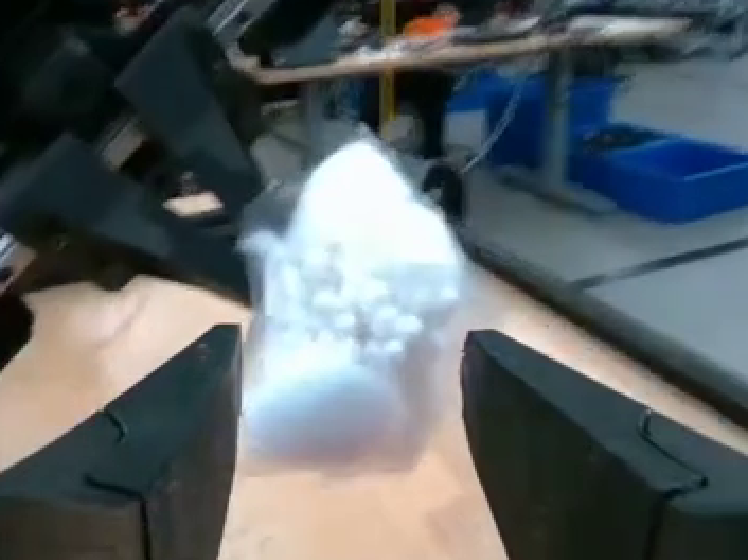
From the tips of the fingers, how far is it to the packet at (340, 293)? 0.024 m.
